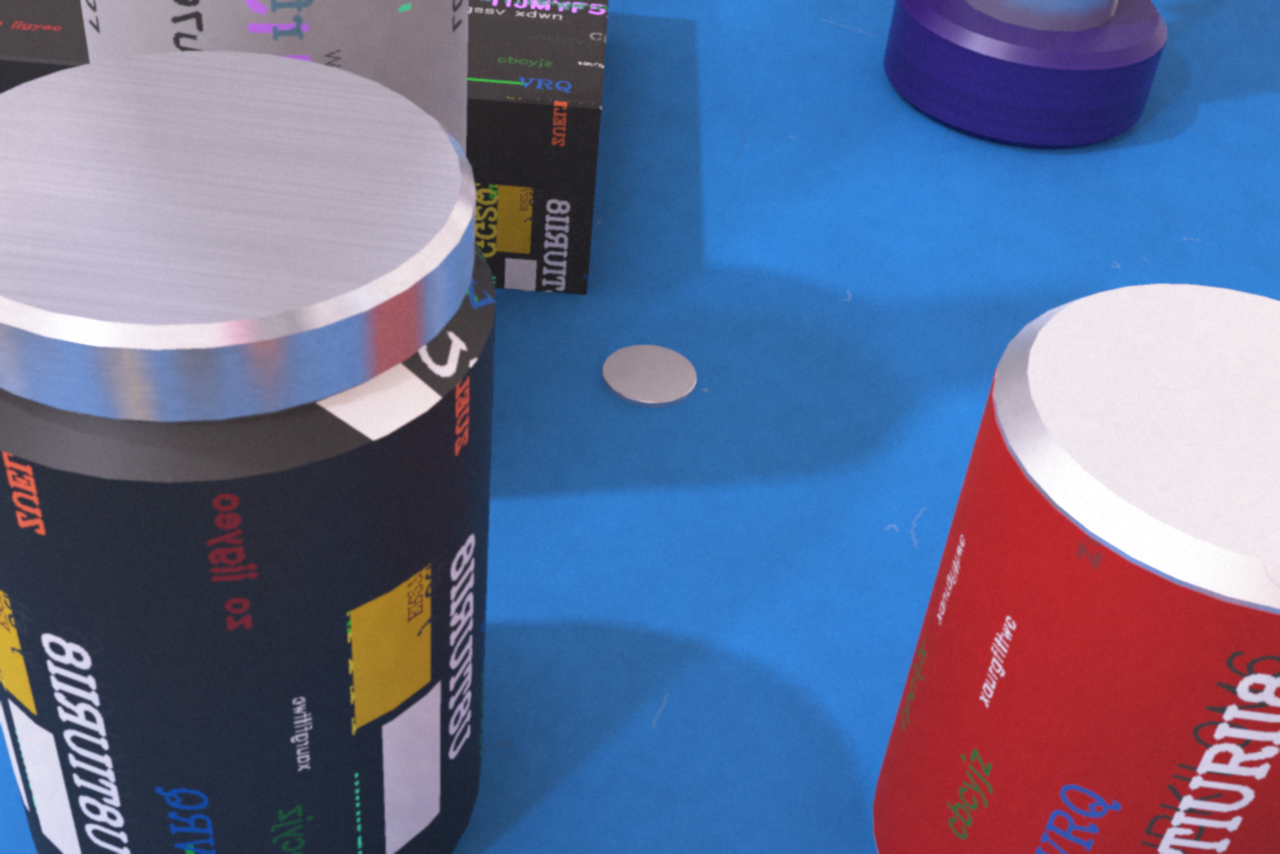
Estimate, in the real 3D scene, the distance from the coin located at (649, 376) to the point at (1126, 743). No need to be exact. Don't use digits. twenty centimetres
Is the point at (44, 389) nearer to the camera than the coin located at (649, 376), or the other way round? the point at (44, 389)
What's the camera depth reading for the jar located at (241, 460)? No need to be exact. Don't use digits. nineteen centimetres
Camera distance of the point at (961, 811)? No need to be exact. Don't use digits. twenty-six centimetres
